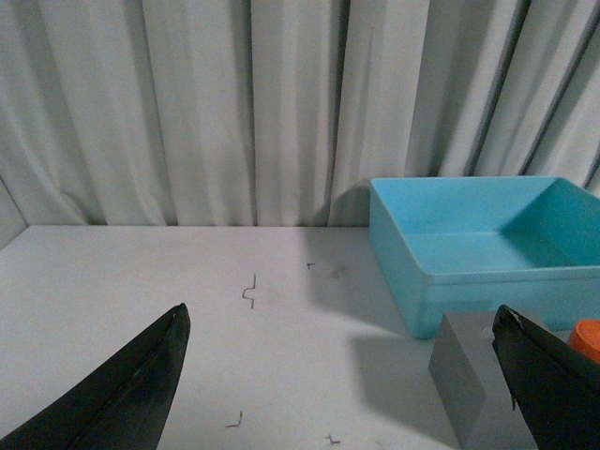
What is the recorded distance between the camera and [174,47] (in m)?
0.47

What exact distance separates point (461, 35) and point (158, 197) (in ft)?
1.66

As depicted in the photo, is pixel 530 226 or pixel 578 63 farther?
pixel 530 226

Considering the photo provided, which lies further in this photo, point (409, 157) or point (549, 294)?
point (409, 157)

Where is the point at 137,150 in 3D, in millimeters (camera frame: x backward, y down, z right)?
(-558, -120, -243)

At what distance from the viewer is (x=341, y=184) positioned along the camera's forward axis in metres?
0.59

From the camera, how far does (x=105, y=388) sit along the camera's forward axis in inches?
2.70

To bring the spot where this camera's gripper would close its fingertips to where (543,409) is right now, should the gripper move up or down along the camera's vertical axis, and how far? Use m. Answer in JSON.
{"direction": "down", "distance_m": 0.018}

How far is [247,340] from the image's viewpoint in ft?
1.41

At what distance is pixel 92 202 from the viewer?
24.49 inches

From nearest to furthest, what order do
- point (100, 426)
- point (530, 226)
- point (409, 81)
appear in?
1. point (100, 426)
2. point (409, 81)
3. point (530, 226)

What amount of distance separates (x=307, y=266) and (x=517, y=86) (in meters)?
0.39

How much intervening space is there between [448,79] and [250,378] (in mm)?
472

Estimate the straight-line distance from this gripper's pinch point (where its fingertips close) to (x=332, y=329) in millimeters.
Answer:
358

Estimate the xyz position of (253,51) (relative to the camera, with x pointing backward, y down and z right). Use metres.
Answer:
(-0.479, -0.230, -0.059)

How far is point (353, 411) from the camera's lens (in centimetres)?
35.6

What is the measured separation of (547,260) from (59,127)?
764 millimetres

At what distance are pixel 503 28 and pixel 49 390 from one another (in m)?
0.68

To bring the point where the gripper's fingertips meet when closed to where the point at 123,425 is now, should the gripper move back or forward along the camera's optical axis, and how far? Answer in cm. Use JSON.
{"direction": "back", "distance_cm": 3.2}

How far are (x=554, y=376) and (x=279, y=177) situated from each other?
523mm

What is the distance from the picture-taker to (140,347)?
8.0 cm

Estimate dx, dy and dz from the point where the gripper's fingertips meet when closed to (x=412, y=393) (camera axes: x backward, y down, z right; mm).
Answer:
(-270, 141, 103)

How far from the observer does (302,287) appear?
0.51m

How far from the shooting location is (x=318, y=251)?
0.58 metres

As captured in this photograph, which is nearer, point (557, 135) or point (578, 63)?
point (578, 63)

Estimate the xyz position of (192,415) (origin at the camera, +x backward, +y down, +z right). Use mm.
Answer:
(-349, 174, -100)

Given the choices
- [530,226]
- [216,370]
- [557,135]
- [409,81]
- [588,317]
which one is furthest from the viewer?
[530,226]
